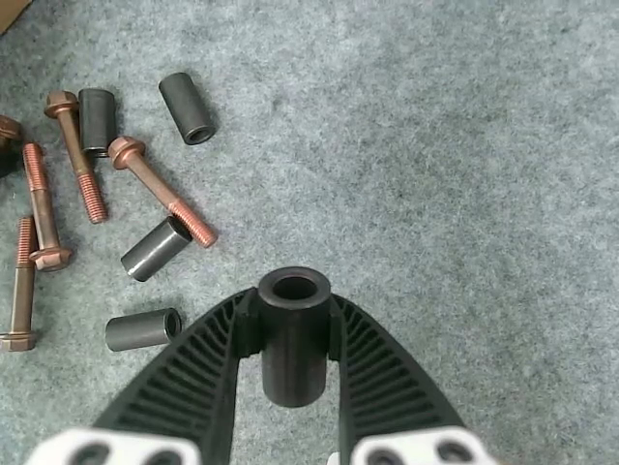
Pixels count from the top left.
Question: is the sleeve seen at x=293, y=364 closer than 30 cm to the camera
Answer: Yep.

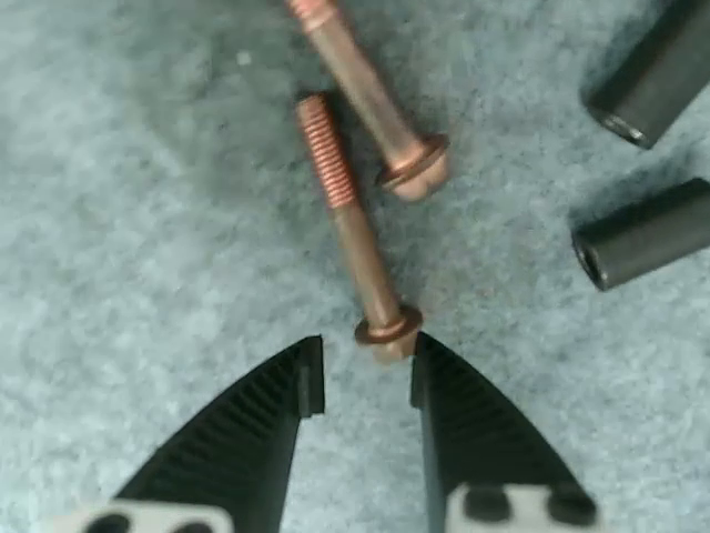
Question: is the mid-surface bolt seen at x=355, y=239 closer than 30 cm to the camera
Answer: Yep.

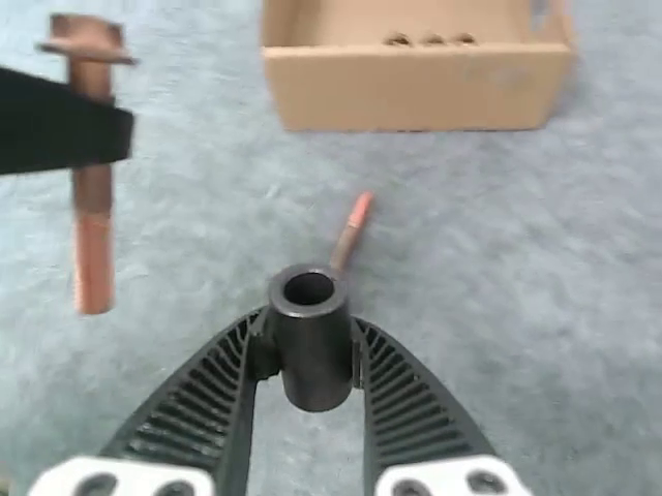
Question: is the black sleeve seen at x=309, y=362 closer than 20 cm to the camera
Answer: Yep.

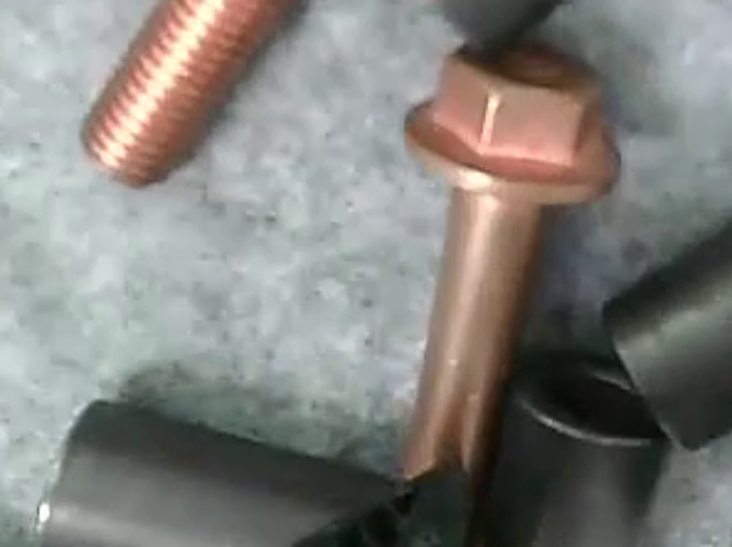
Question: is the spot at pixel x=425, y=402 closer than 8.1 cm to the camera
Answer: Nope.

